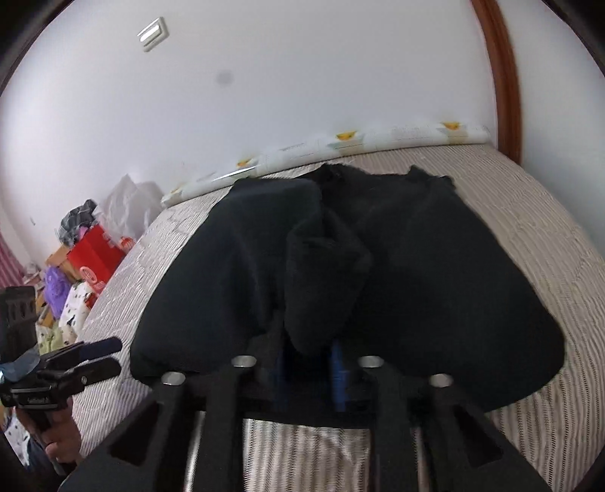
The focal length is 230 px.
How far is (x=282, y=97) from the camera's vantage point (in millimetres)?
432

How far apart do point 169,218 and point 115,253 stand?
13.62 inches

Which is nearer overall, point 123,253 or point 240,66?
point 240,66

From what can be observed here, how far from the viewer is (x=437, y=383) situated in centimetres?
6.2

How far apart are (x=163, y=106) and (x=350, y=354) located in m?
0.699

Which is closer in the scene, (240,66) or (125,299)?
(125,299)

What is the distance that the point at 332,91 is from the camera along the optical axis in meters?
0.412

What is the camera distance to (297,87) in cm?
41.5

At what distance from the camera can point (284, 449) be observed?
12.8 cm

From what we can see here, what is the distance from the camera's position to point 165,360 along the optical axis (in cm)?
14.3

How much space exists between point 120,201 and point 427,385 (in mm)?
808

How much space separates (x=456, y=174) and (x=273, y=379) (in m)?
0.403

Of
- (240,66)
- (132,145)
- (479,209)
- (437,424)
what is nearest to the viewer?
(437,424)

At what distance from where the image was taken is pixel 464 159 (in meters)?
0.346

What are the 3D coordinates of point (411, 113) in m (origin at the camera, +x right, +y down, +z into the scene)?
(0.235, -0.323, 0.415)

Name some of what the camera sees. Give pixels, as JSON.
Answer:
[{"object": "black garment", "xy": [340, 265]}]

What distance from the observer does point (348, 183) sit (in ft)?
1.047

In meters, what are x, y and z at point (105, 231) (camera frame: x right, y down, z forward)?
(-0.695, -0.092, 0.586)
